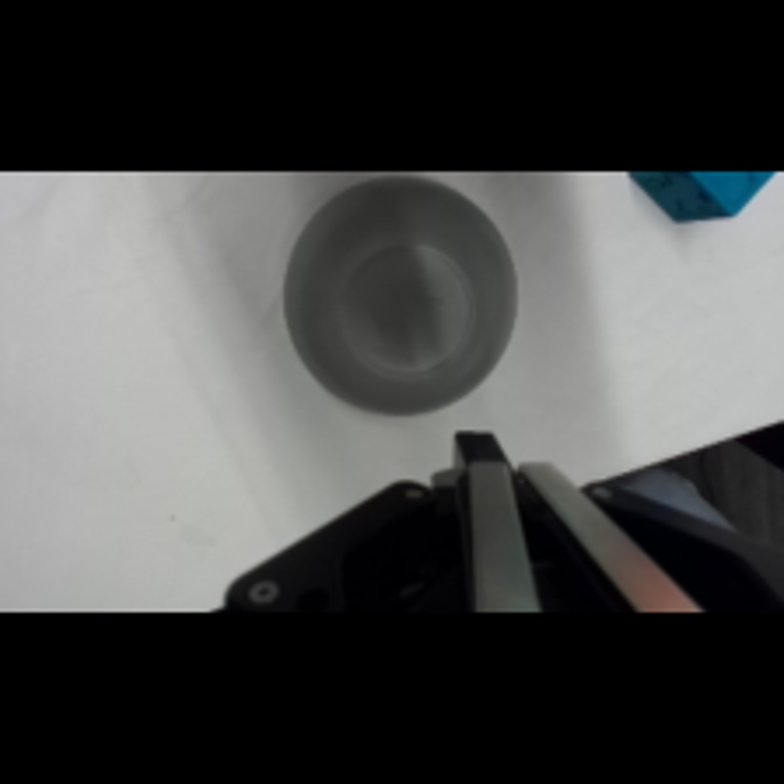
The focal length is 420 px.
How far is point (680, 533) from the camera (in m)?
0.09
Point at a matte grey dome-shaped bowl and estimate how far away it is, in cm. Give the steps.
Pixel: (400, 292)
Opposite edges: (288, 297), (516, 297)
Span in the image = 516 - 288 = 228 px
Actual span: about 16.1 cm
Depth = focal length * actual span / span in the image = 420 * 16.1 / 228 = 29.7 cm
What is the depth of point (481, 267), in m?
0.30
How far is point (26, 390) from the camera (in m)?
0.33
